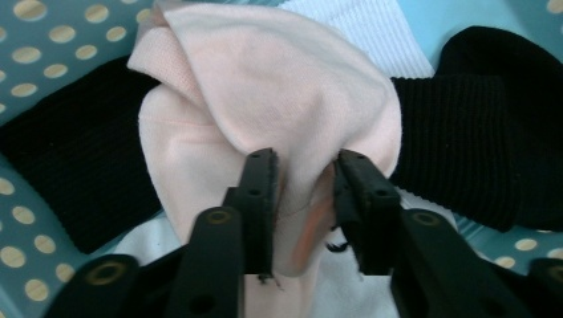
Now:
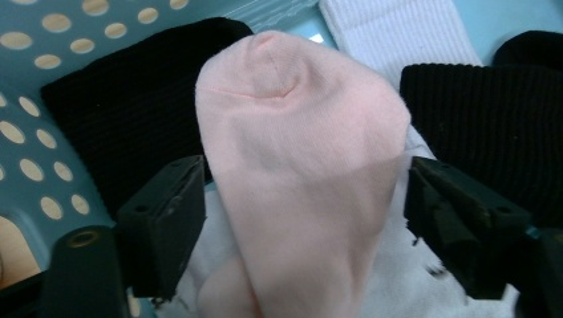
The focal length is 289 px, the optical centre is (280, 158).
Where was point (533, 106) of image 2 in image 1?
[463, 114]
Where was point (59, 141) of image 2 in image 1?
[16, 183]
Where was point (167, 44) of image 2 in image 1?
[112, 75]
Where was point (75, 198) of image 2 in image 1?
[38, 239]
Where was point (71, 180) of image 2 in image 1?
[32, 222]
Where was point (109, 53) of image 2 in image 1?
[55, 91]
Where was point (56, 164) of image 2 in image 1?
[15, 210]
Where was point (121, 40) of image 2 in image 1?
[64, 77]
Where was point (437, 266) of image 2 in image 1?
hidden
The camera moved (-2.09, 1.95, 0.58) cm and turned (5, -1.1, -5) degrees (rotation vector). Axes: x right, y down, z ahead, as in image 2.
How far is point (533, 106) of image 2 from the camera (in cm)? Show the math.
Match in image 1: (463, 114)
Lens distortion: small
With the camera's turn undone = (463, 114) rotated by (-5, 1.1, 5) degrees = (472, 155)
Parallax in x = 472 - 533 = -61 px
Pixels from centre = 472 - 280 = 192 px
Depth = (focal length * move right - pixels from centre * move ahead) / parallax = (289 * (-2.09) - 192 * 0.58) / (-61) = (-604.01 - 111.36) / (-61) = -715.37 / (-61) = 11.7 cm
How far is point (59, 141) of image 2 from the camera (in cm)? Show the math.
Match in image 1: (16, 183)
Lens distortion: small
With the camera's turn undone = (16, 183) rotated by (-5, 1.1, 5) degrees = (22, 185)
Parallax in y = 185 - 141 = 44 px
Pixels from centre = 185 - 158 = 27 px
Depth = (focal length * move down - pixels from centre * move ahead) / parallax = (289 * 1.95 - 27 * 0.58) / 44 = (563.55 - 15.66) / 44 = 547.89 / 44 = 12.5 cm
